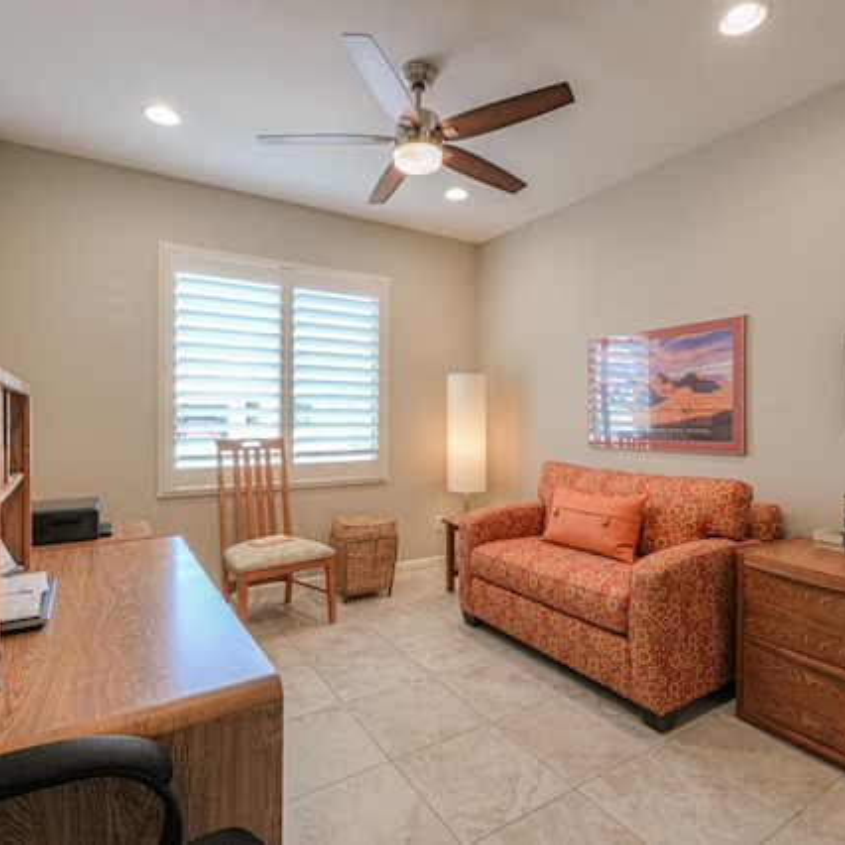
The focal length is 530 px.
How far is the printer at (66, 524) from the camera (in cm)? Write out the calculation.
Edges: (32, 524), (101, 518)
True size ≈ 28.9 cm
Apparent size = √((101 - 32)² + (524 - 518)²) = 69 px
Distance from the camera = focal length · true size / apparent size = 530 · 28.9 / 69 = 222.0 cm
